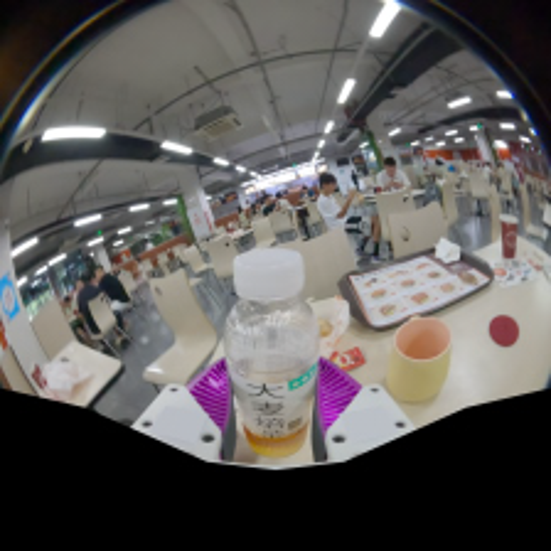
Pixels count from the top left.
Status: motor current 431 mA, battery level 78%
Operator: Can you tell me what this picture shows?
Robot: It shows a wide view of a large dining hall with pale chairs and people seated at tables, with a drink bottle held in a gripper close to the camera beside a table with a tray and a yellow cup.
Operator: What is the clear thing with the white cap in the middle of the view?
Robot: It is a plastic drink bottle with a little amber liquid left at the bottom.
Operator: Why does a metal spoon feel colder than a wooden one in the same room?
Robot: Metal conducts heat away from your hand faster than wood does.
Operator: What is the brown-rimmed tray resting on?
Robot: A light-coloured table
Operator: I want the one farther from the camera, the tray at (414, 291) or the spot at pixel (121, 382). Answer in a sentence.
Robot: Comparing the spot at pixel (121, 382) and the tray at (414, 291), the more distant object is the spot at pixel (121, 382).
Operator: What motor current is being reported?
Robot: 431 mA
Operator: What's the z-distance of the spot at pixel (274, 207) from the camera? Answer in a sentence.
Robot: Measured from the camera, the spot at pixel (274, 207) is 4.93m away.
